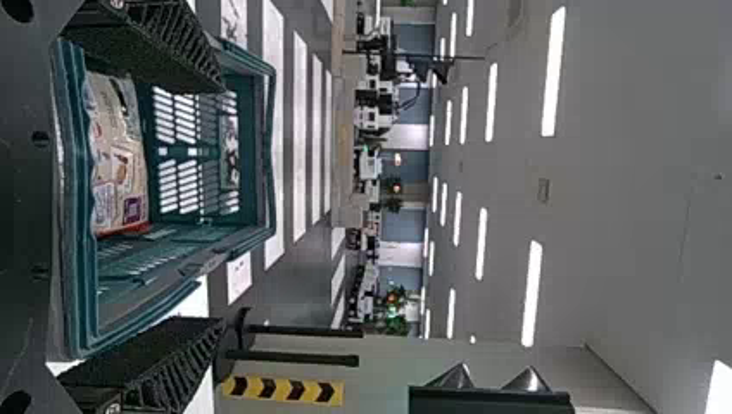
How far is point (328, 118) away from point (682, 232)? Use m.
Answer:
4.86 m
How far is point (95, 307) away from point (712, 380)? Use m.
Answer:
2.64 m
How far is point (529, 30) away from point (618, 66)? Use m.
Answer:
2.26 m
